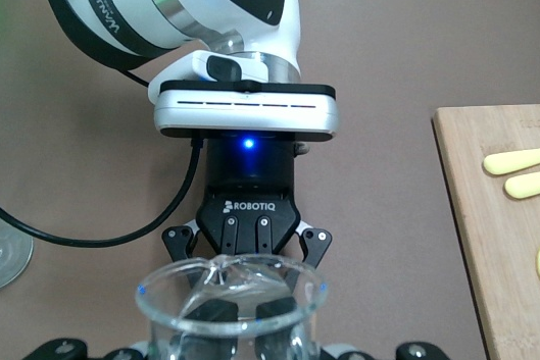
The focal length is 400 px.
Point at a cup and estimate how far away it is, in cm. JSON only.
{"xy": [235, 351], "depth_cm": 11.2}
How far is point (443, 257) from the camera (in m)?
0.372
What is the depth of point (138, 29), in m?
0.249
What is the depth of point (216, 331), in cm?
11.0
